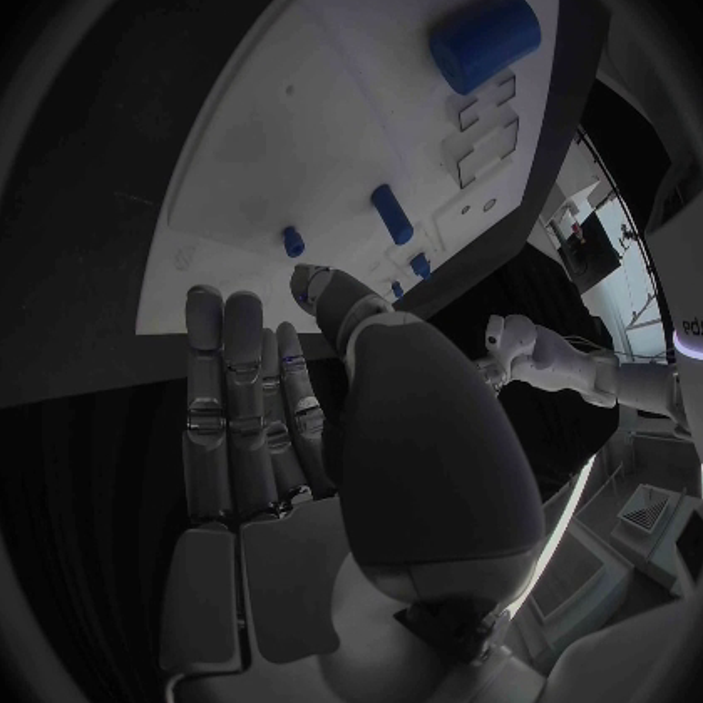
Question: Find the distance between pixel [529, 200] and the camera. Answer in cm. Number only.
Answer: 30.0

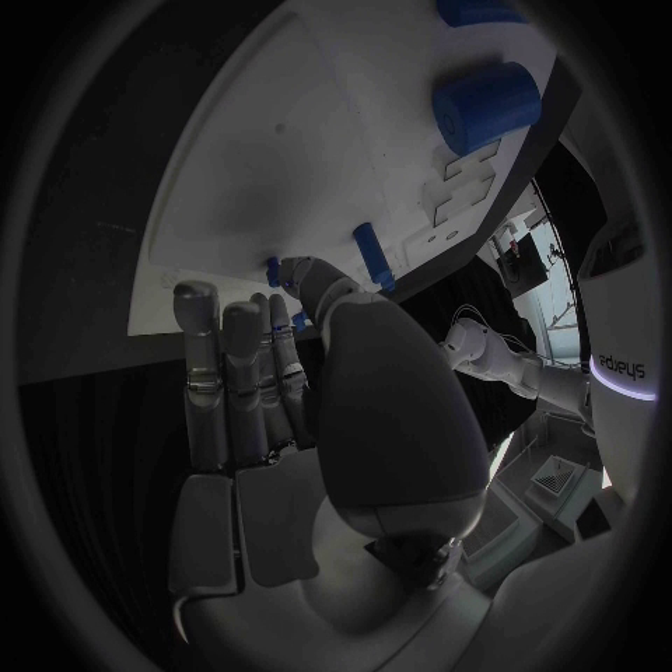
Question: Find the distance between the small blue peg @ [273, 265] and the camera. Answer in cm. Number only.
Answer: 12.1

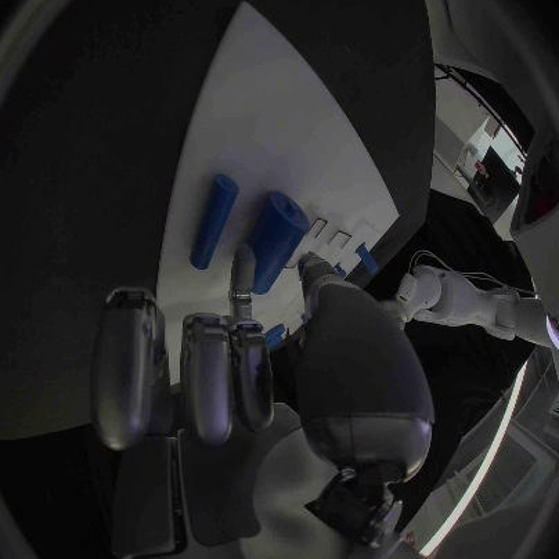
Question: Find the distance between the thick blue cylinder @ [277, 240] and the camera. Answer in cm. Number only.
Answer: 11.7

